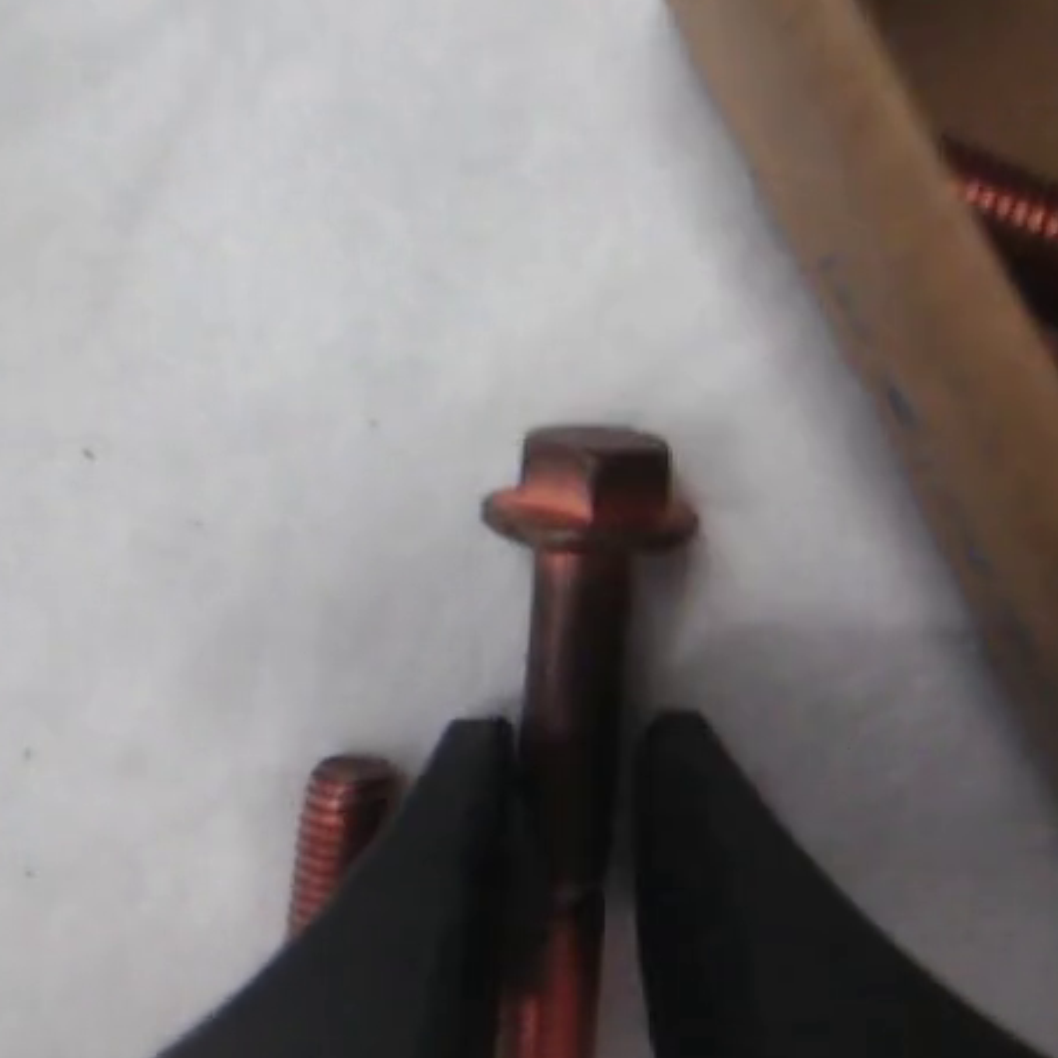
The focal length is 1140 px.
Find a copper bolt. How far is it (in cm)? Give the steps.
Position in the image: (351, 788)
Edge pixels: (287, 931), (366, 756)
Span in pixels = sqrt((366 - 287)^2 + (931 - 756)^2) = 192 px
True span ≈ 1.9 cm
Distance = focal length * true span / span in pixels = 1140 * 1.9 / 192 = 11.3 cm
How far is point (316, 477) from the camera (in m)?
0.12
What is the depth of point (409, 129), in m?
0.12
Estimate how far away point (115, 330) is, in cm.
11.9
